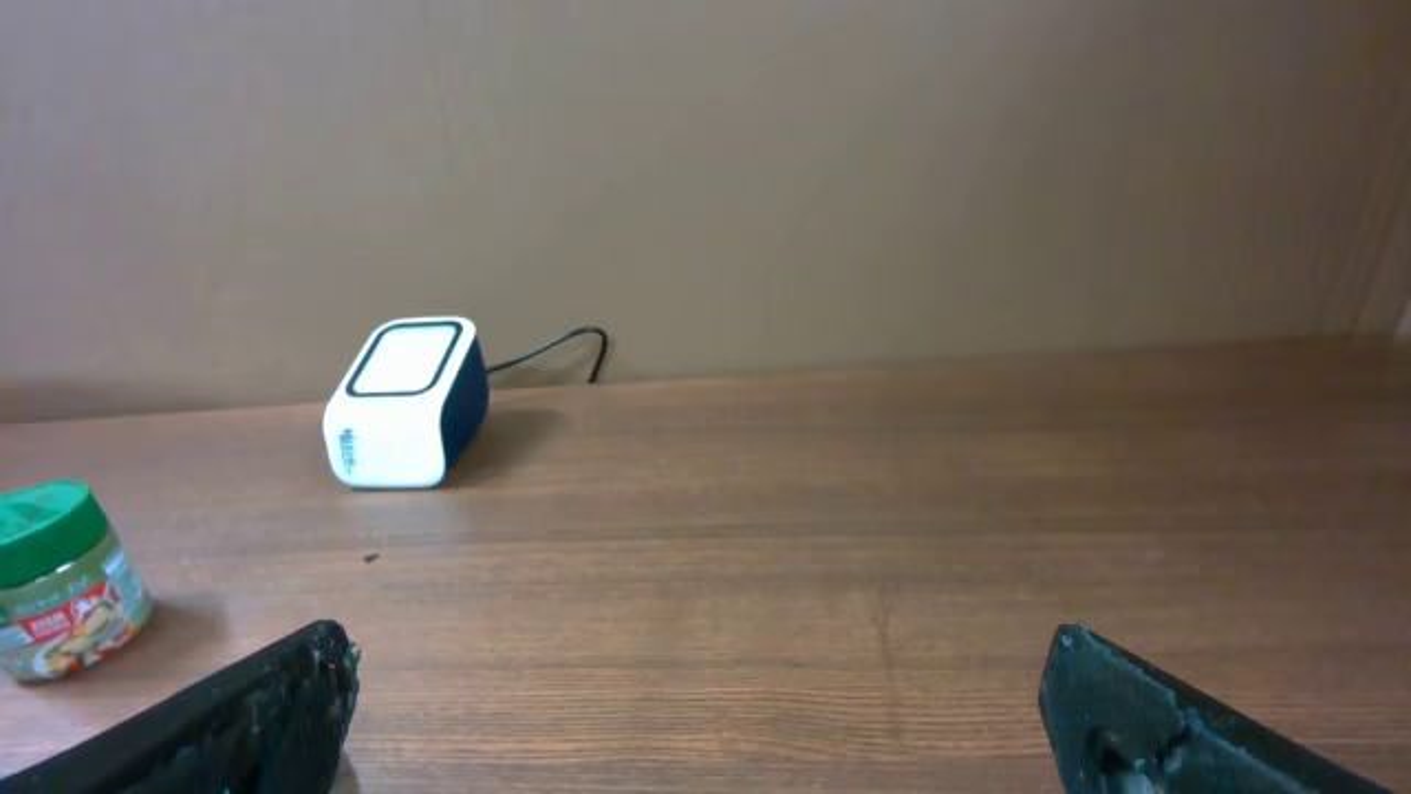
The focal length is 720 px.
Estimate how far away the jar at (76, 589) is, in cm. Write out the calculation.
Physical size ≈ 9.4 cm
Opposite edges: (76, 484), (76, 669)
Size in the image = 669 - 484 = 185 px
Distance from the camera = focal length * physical size / size in the image = 720 * 9.4 / 185 = 36.6 cm
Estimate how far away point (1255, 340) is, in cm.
61.1
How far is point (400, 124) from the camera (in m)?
0.567
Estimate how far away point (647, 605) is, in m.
0.380
